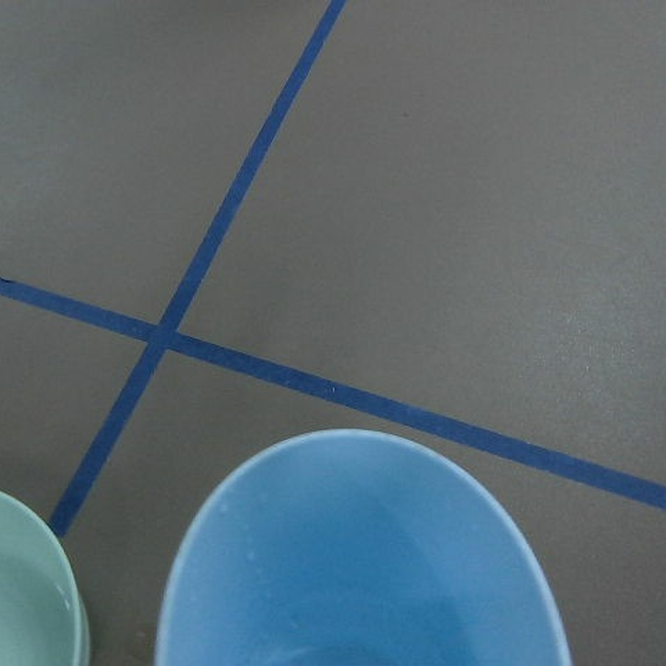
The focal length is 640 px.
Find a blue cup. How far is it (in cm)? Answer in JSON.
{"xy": [337, 514], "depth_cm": 16.6}
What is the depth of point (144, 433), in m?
0.276
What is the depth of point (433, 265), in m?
0.316
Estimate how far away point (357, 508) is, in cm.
16.4
